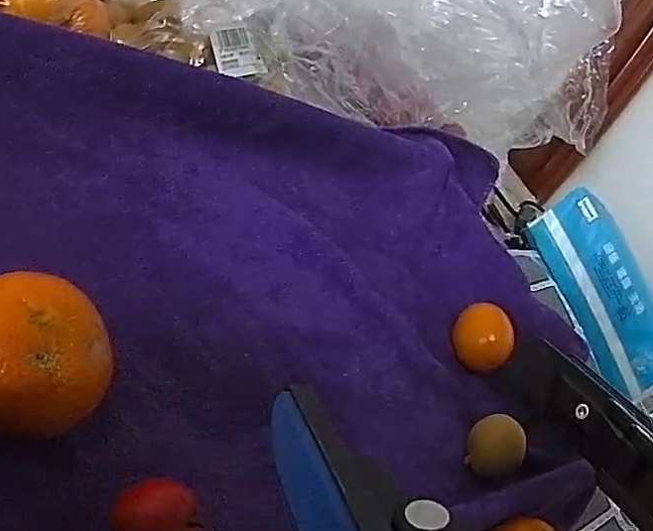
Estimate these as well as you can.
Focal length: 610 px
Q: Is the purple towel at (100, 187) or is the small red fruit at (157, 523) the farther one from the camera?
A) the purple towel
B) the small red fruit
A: A
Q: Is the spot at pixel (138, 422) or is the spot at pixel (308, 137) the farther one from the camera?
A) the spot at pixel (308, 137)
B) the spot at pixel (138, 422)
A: A
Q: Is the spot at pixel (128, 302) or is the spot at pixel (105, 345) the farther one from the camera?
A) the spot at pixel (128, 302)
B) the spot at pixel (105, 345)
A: A
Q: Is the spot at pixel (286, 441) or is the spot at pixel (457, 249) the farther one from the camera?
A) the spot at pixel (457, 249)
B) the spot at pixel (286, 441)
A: A
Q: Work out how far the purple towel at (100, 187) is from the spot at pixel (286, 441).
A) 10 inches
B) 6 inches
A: B
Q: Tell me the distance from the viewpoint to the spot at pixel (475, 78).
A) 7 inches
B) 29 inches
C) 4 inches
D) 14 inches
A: D
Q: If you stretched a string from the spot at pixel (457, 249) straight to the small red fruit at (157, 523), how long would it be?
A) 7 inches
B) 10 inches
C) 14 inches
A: B
